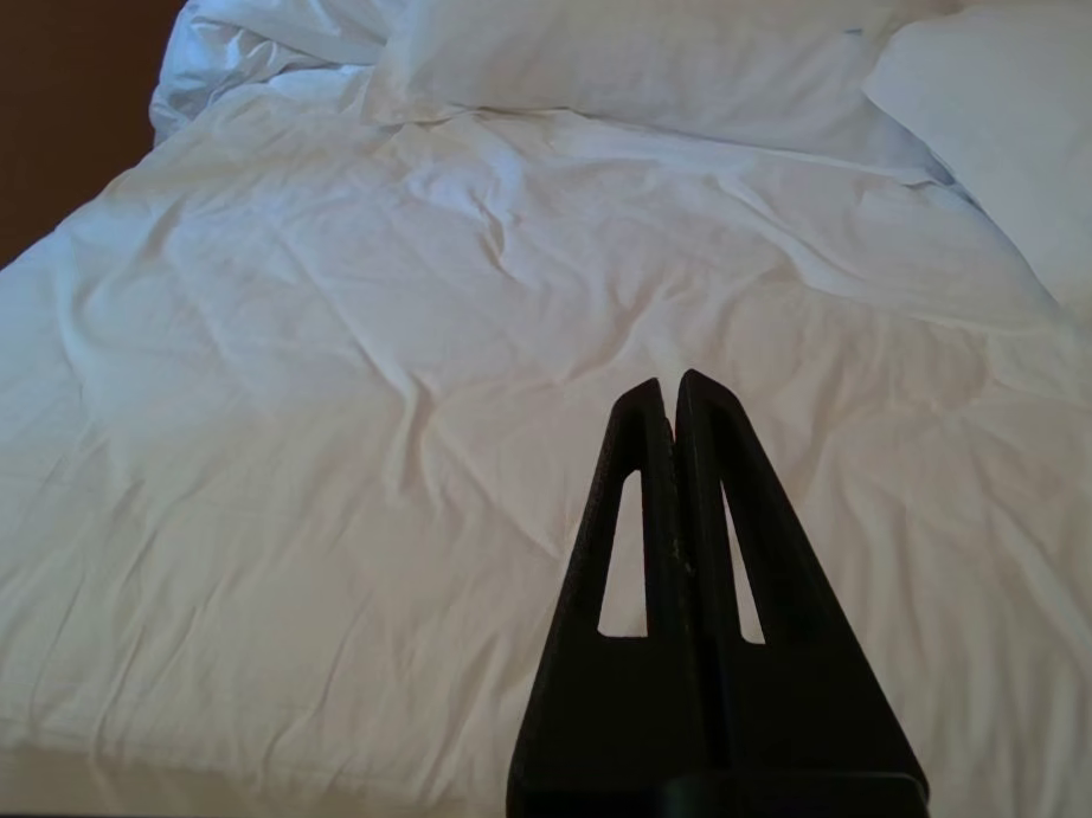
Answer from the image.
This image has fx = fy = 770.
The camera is 40.5 centimeters above the bed.
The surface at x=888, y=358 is 0.0 centimeters above the bed.
